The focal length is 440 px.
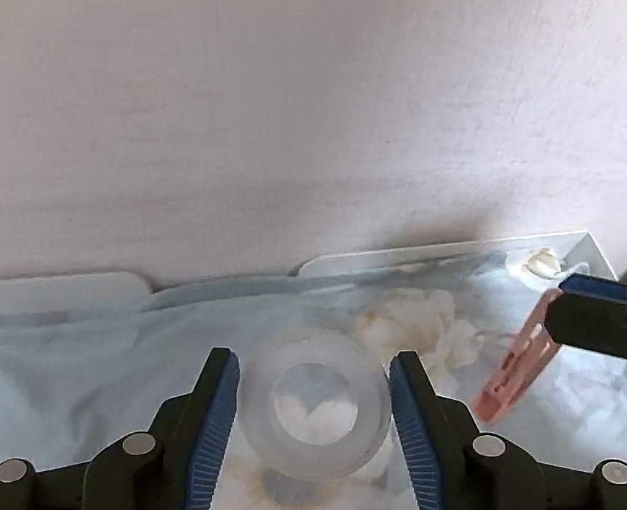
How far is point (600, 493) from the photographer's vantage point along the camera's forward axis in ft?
0.204

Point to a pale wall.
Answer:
[315,60]

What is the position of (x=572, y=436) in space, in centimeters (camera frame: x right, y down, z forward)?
(20.1, 13.7, 27.8)

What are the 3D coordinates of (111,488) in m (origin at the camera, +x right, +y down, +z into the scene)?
(-0.037, 0.041, 0.066)

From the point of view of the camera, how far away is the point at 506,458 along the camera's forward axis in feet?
0.239

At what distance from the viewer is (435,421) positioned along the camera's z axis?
0.090 metres

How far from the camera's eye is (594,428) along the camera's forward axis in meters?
0.281

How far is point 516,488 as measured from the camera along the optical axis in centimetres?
6.5

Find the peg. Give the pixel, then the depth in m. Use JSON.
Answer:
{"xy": [517, 370], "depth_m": 0.163}

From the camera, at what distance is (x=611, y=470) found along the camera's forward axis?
2.62 inches

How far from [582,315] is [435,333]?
0.607 feet

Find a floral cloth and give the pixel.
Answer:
(27,385)

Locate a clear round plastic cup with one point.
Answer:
(313, 410)

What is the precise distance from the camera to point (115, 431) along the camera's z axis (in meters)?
0.257

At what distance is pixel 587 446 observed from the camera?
27.3 cm
